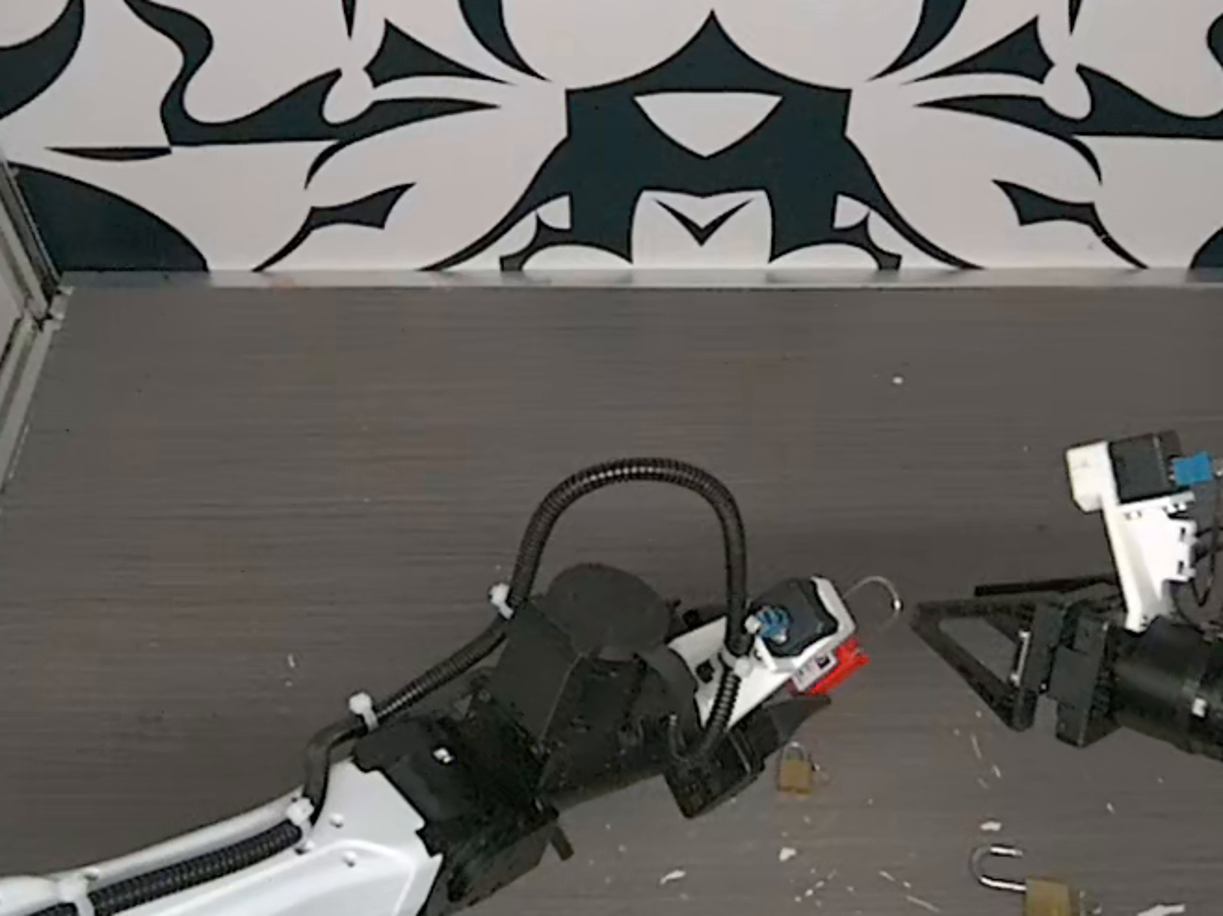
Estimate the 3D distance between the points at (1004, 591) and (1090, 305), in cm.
58.6
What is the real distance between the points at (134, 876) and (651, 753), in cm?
27.2
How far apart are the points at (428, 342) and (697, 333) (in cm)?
24.0
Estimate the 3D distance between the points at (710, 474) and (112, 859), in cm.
27.3
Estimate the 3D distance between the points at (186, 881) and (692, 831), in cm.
48.2
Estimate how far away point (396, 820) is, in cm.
57.9
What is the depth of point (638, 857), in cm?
90.9
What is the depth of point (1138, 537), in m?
0.671
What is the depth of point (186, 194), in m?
1.212
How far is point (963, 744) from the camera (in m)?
0.966
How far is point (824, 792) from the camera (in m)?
0.947
